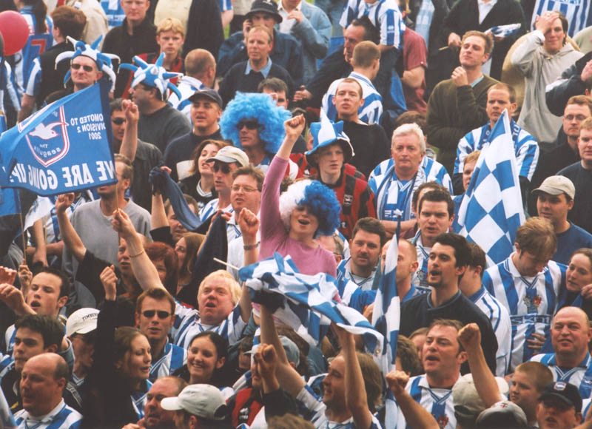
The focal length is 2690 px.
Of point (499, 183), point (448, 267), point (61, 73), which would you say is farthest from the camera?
point (61, 73)

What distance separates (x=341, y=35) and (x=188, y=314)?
11509mm

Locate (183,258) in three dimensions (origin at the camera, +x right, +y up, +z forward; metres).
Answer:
(-0.75, -0.29, 17.97)

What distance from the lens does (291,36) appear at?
2567 centimetres

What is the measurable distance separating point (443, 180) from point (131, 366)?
19.0ft

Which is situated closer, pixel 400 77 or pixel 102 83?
pixel 102 83

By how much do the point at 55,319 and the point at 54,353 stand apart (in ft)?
1.23

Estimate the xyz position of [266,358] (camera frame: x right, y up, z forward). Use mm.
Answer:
(-138, -679, 12687)

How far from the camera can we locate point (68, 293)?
17.2m

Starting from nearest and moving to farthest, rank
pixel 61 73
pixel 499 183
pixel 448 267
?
pixel 448 267
pixel 499 183
pixel 61 73

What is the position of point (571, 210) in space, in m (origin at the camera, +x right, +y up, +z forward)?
(2.04, 0.03, 19.89)

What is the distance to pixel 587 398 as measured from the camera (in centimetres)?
1485

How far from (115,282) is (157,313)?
572 mm

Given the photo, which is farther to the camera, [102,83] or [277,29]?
[277,29]

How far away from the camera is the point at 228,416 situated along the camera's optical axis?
13.5 metres

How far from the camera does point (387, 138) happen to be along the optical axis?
2233 centimetres

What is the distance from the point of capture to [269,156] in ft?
66.0

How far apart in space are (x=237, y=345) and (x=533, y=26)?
11.4m

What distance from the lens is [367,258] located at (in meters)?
17.5

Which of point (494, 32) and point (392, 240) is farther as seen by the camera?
point (494, 32)

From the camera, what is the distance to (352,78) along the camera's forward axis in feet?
74.7

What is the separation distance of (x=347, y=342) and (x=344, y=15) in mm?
13528

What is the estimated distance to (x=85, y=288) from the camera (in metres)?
18.3
